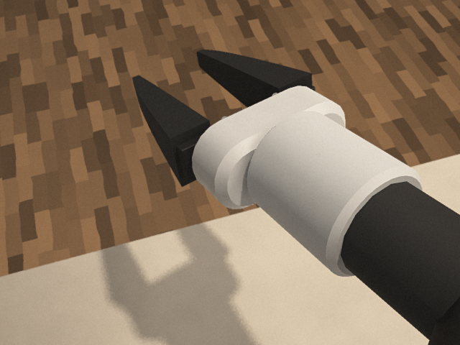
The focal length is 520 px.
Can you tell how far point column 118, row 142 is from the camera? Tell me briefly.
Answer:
143.2 cm from the camera.
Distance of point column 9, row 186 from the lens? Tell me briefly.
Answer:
Roughly 134.6 cm.
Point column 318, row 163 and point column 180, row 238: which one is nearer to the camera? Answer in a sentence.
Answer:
Point column 318, row 163 is closest.
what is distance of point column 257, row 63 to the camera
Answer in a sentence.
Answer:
I'd say 33.1 cm.
